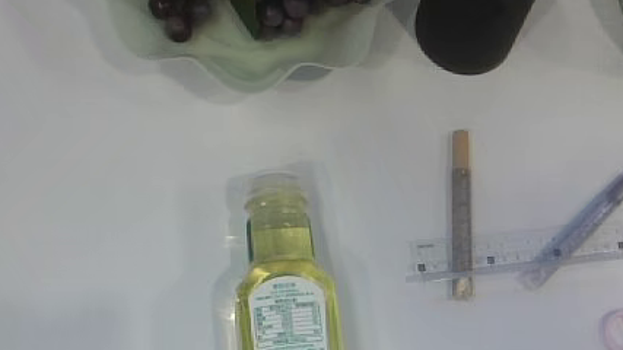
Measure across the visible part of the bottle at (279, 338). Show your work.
Physical size ≈ 6.0 cm
Edges: (237, 343), (340, 331)
Size in pixels = √((340 − 237)² + (343 − 331)²) = 104 px
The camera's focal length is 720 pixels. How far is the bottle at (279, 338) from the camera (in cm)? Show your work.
Distance = focal length × physical size / size in pixels = 720 × 6.0 / 104 = 41.5 cm
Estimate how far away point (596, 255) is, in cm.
52.5
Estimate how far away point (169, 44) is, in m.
0.499
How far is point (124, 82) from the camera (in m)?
0.507
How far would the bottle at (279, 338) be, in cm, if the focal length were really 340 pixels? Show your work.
Distance = focal length × physical size / size in pixels = 340 × 6.0 / 104 = 19.6 cm
